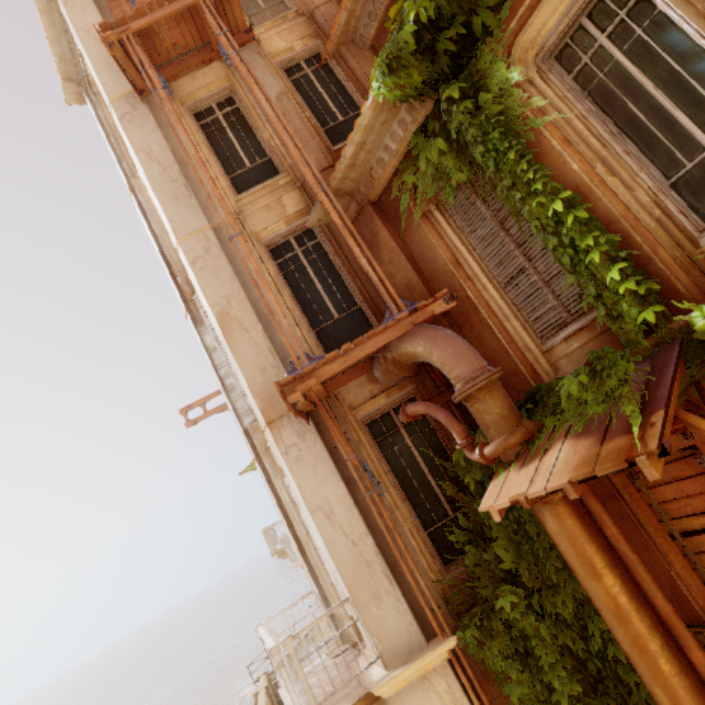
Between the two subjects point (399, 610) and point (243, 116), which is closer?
point (399, 610)

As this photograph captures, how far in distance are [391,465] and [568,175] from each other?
17.2 ft

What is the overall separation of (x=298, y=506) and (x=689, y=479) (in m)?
6.04

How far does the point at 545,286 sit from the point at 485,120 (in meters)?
2.19

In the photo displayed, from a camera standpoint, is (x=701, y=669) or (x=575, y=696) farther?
(x=575, y=696)

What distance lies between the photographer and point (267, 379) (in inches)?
323

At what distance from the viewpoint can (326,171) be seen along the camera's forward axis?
30.1 ft

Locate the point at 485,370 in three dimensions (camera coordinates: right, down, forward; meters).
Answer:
(1.66, 0.20, 6.08)

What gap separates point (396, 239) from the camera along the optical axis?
7.43 m

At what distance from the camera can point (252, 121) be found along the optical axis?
9902mm

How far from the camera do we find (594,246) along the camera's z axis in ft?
16.5

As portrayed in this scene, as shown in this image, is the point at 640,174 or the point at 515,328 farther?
the point at 515,328

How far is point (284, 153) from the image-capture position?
9.46 metres

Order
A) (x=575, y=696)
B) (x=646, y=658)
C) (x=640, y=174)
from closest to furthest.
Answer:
(x=640, y=174), (x=646, y=658), (x=575, y=696)

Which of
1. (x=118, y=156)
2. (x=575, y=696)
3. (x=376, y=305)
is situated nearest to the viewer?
(x=575, y=696)

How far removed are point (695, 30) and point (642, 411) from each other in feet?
11.2

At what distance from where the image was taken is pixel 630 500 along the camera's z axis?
232 inches

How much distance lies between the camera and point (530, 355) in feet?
21.3

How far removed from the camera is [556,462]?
4960mm

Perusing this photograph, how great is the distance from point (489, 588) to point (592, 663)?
141 centimetres

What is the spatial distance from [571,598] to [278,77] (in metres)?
10.6

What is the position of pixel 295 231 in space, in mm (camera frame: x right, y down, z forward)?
(-1135, -2421, 9362)

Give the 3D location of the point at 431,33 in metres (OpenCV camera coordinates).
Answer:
(0.92, -3.73, 5.30)
